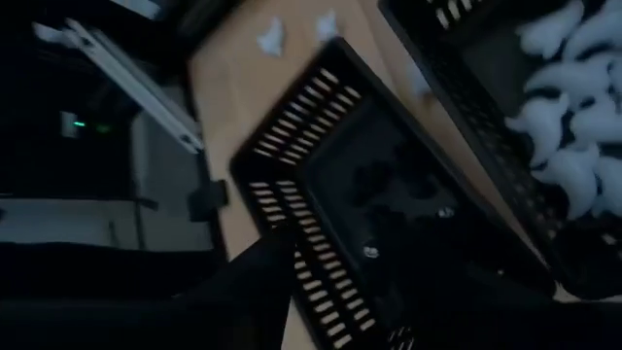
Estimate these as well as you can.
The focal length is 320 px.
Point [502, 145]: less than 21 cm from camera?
Yes
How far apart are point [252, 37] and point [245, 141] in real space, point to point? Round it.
13 cm
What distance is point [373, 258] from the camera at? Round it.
20 cm
